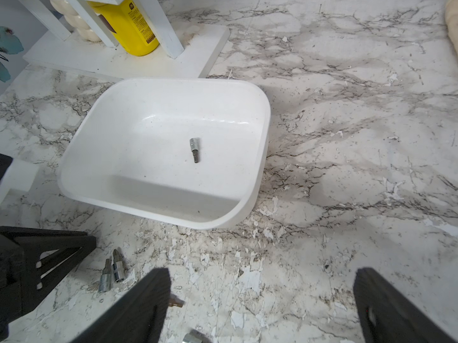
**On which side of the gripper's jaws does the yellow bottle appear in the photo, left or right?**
Left.

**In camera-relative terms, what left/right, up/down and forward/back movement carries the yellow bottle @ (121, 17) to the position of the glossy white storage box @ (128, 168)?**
Right: 0.016 m, down: 0.212 m, back: 0.011 m.

